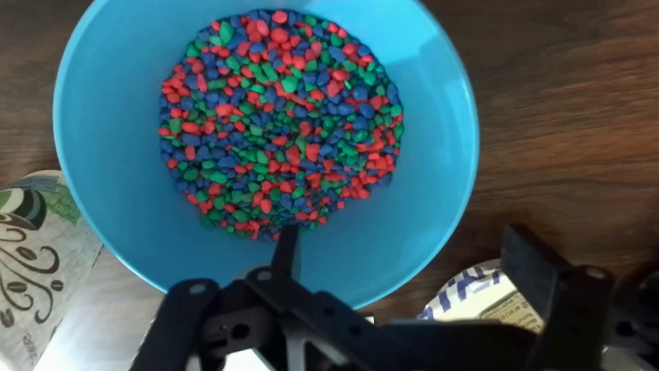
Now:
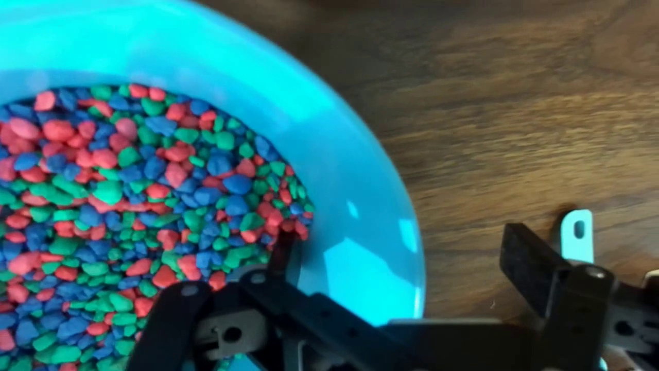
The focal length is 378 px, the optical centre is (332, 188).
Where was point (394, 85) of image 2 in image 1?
[572, 44]
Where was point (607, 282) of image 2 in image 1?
on the gripper
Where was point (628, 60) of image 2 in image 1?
out of view
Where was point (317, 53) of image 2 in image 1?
[516, 23]
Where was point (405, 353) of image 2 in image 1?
on the gripper
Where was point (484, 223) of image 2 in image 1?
[634, 157]
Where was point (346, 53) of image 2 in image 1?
[538, 21]
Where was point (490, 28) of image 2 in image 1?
out of view
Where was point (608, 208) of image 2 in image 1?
out of view
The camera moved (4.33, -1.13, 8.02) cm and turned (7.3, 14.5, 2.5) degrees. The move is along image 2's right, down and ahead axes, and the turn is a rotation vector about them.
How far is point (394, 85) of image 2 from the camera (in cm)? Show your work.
Match in image 1: (572, 44)
Lens distortion: small
Corrected for the turn = (572, 44) rotated by (-7.3, -14.5, -2.5) degrees = (444, 103)
Shift in x = 444 - 394 = 50 px
Pixels from centre = 444 - 332 = 112 px
Depth = (focal length * move right - pixels from centre * move ahead) / shift = (378 * 4.33 - 112 * 8.02) / 50 = (1636.74 - 898.24) / 50 = 738.5 / 50 = 14.8 cm
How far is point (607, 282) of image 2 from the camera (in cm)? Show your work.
Match in image 1: it moves with the camera, so can't triangulate
Estimated depth: about 11.1 cm
